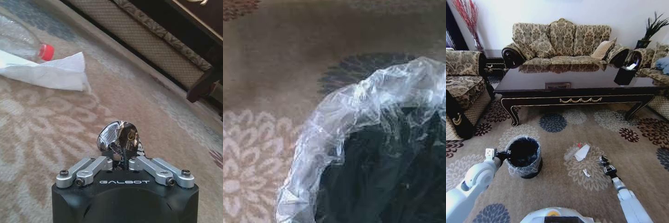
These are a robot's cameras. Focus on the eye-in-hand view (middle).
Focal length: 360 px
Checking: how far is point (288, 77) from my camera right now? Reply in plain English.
The z-distance from the camera to point (288, 77) is 92cm.
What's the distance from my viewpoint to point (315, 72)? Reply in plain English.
Point (315, 72) appears at a camera distance of 96cm.
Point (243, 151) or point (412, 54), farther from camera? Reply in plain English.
From the camera's viewpoint, the farther of point (243, 151) and point (412, 54) is point (412, 54).
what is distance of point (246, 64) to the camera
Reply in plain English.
Point (246, 64) appears at a camera distance of 96cm.
